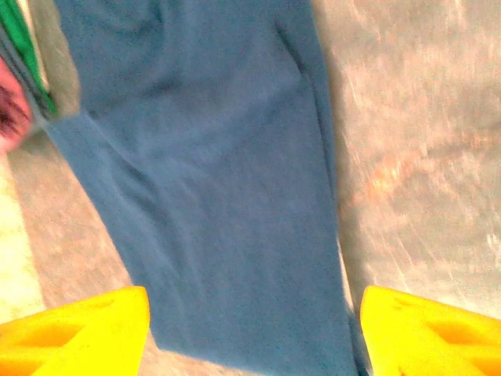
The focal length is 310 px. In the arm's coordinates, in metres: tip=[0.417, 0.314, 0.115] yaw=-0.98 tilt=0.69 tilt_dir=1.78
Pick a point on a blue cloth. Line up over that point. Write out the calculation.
Blue cloth: pixel (197, 146)
Going straight down, the gripper lands at: (358, 222)
Offset right in the picture ≈ -0.099 m
Offset up in the picture ≈ 0.037 m
Picture right, in the arm's axes = (cos(yaw), sin(yaw)) = (cos(-0.98), sin(-0.98)) = (0.557, -0.830)
Picture up, in the arm's axes = (-sin(yaw), cos(yaw)) = (0.830, 0.557)
Move = offset right × picture right + offset up × picture up = -0.099 × (0.557, -0.830) + 0.037 × (0.830, 0.557) = (-0.024, 0.103) m
Goal = tip + move = (0.417, 0.314) + (-0.024, 0.103) = (0.393, 0.417) m
Distance to move = √((-0.024)² + 0.103²) = 0.106 m
Lined up before the move (within 0.02 m)? 0.106 ≥ 0.02, so no
